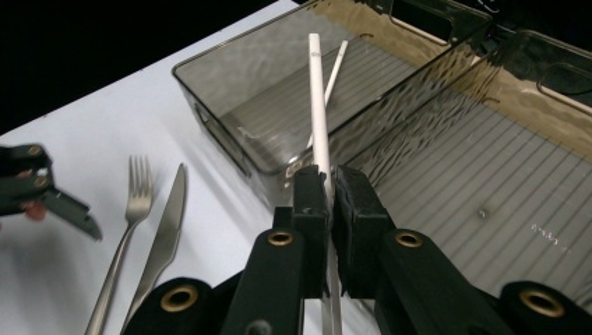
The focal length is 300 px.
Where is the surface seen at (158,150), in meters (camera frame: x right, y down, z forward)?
(-0.145, -0.020, 0.322)

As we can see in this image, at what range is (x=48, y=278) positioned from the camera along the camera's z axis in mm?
251

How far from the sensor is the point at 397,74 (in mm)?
355

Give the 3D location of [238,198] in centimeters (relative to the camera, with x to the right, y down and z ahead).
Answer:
(-5.2, 2.8, 27.8)

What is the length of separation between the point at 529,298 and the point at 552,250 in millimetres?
232

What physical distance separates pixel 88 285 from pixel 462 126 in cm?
36.7

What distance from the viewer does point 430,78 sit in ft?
0.867

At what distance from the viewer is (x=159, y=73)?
0.398m

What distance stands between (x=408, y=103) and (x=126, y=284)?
0.280 m

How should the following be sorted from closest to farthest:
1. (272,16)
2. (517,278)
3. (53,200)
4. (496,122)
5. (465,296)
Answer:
(465,296) < (53,200) < (517,278) < (496,122) < (272,16)

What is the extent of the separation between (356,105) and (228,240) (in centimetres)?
19.6

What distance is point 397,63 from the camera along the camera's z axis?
367 mm

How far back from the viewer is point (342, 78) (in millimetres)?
359

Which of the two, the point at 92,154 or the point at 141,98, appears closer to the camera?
the point at 92,154

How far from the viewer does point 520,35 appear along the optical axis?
0.875 feet

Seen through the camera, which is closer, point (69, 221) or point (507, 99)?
point (69, 221)

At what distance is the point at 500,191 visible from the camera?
256 mm

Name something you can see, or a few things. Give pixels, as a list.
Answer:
- white chopstick (317,105)
